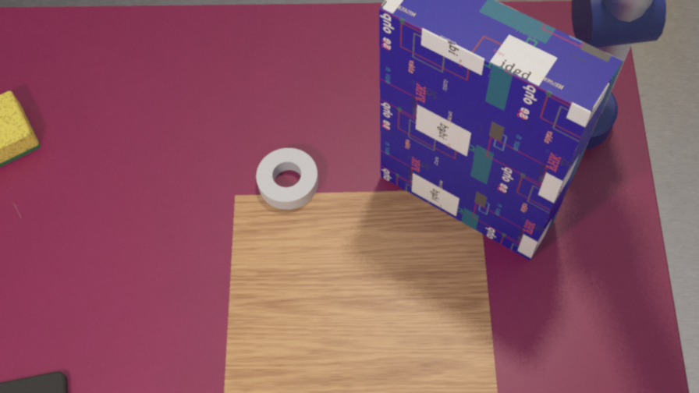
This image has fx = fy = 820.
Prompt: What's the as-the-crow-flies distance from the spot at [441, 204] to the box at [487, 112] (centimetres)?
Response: Around 20.9 centimetres.

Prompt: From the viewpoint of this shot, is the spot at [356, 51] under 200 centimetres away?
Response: Yep.

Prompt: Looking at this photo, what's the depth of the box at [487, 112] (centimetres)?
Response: Around 68.9 centimetres.

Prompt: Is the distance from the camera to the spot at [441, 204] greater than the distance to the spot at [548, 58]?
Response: Yep.

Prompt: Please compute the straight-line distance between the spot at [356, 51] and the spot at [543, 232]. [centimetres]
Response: Around 32.8 centimetres.

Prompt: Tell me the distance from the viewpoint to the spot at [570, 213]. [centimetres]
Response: Around 88.8 centimetres.

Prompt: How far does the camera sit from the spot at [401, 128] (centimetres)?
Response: Around 79.8 centimetres.

